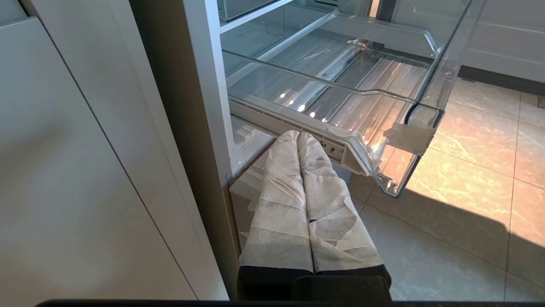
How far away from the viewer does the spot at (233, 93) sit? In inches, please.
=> 16.3 inches.
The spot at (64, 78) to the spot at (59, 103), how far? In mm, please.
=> 19 millimetres.
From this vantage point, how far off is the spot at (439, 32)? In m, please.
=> 0.610 metres.
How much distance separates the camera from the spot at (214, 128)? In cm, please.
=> 35.5 centimetres.
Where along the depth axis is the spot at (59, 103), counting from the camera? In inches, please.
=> 8.2 inches.
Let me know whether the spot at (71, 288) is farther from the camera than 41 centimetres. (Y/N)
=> N.
